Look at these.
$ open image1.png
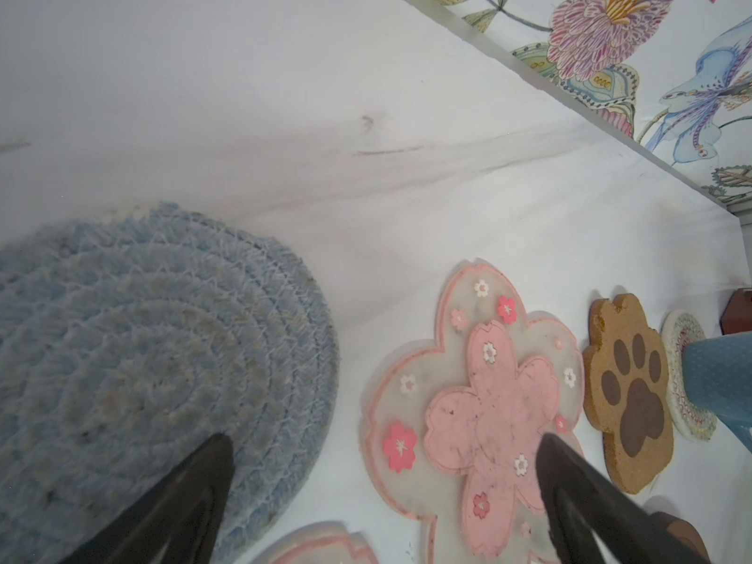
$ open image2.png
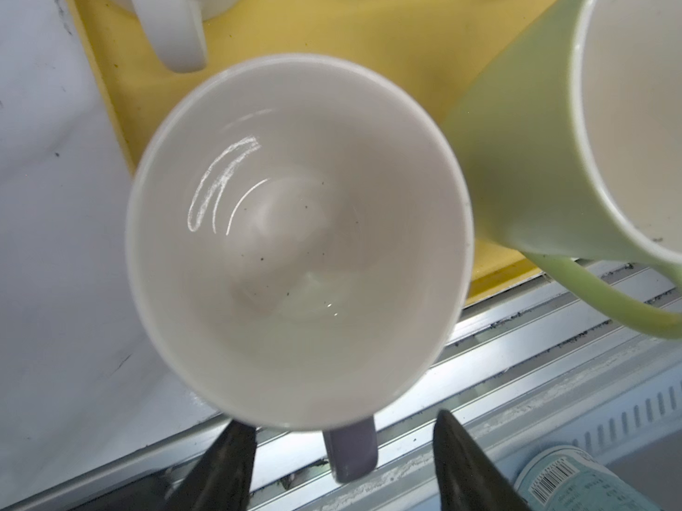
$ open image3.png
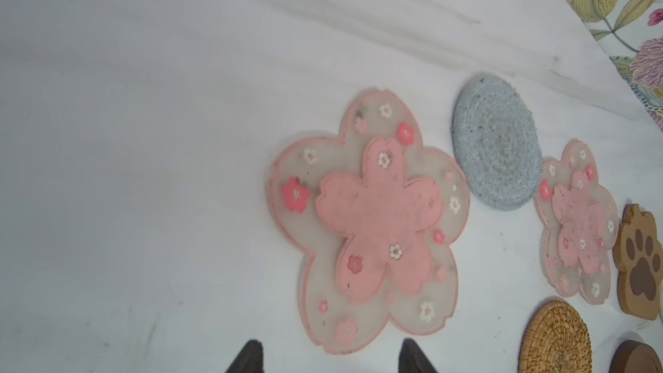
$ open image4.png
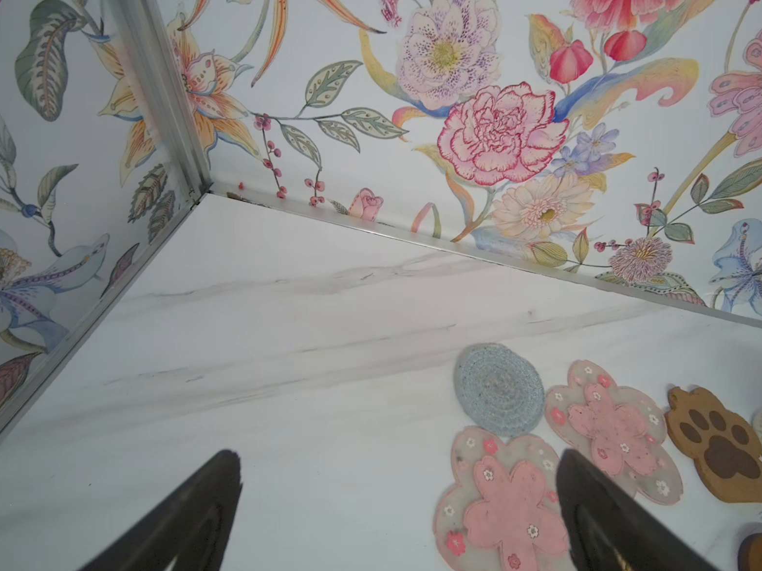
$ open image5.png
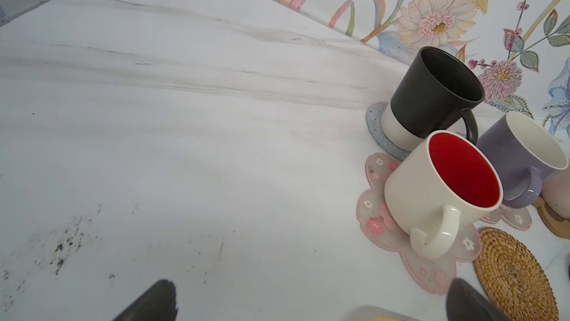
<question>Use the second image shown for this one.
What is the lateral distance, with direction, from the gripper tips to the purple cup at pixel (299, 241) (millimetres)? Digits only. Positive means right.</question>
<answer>-21</answer>
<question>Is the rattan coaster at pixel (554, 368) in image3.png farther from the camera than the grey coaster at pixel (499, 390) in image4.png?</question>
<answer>No</answer>
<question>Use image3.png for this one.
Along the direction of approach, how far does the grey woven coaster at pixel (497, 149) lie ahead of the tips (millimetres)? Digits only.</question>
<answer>178</answer>
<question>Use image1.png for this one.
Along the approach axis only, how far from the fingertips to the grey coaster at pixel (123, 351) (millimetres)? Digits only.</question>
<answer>12</answer>
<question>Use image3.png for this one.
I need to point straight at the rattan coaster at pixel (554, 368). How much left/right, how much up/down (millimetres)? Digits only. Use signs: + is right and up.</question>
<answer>+194, -160</answer>
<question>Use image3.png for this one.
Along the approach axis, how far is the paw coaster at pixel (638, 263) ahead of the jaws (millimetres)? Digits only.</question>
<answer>208</answer>
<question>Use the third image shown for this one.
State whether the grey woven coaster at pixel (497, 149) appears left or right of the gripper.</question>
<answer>right</answer>
